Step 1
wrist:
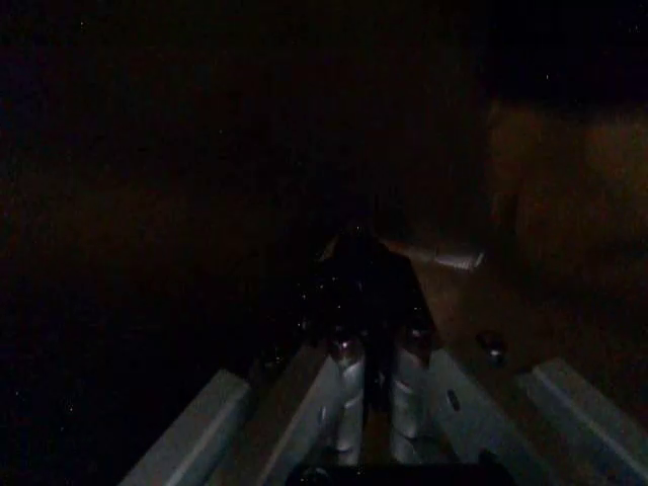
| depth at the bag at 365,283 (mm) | 107 |
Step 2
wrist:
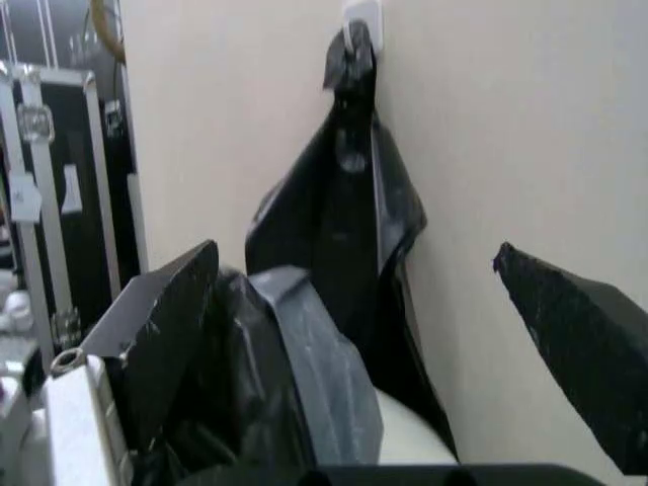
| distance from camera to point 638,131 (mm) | 245 |
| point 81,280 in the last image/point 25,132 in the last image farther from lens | point 81,280 in the last image |
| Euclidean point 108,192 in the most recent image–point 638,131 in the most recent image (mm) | 1255 |
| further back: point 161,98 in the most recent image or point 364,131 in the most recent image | point 161,98 in the most recent image |
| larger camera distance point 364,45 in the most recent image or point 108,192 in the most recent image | point 108,192 in the most recent image |
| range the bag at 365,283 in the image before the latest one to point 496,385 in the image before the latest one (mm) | 47 |
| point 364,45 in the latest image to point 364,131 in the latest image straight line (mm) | 68 |
